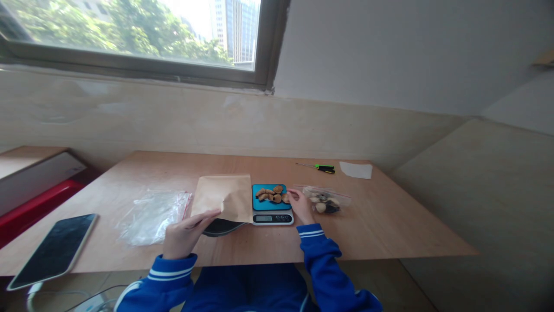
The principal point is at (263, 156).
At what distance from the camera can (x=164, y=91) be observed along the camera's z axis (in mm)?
459

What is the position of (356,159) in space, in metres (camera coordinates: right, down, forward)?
(0.510, 0.021, 0.762)

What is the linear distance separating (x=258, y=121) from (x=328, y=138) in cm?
34.3

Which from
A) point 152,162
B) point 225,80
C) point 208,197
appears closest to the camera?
point 208,197

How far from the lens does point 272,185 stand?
0.518 m

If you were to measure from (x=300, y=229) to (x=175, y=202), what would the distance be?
0.380 metres

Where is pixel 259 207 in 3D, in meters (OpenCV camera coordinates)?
(-0.016, 0.212, 0.440)

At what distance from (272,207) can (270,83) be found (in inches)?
21.42

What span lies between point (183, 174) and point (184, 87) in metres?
0.419

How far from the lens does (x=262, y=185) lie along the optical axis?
1.678 feet

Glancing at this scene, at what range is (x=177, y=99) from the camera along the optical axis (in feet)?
1.564

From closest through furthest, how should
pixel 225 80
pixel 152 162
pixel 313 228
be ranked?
pixel 313 228 < pixel 225 80 < pixel 152 162

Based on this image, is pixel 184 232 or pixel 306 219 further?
pixel 306 219

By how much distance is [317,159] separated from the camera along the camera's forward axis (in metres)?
0.725

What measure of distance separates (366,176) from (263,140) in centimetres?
54.0

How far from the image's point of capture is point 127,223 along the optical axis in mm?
368

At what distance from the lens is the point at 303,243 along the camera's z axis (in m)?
0.327

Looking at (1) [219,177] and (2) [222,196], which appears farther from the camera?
(1) [219,177]

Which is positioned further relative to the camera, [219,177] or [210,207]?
[219,177]

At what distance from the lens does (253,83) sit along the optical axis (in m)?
0.465

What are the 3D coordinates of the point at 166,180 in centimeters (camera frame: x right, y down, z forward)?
(-36.8, 11.6, 52.1)

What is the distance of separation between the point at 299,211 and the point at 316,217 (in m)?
0.126

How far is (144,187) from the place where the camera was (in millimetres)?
476
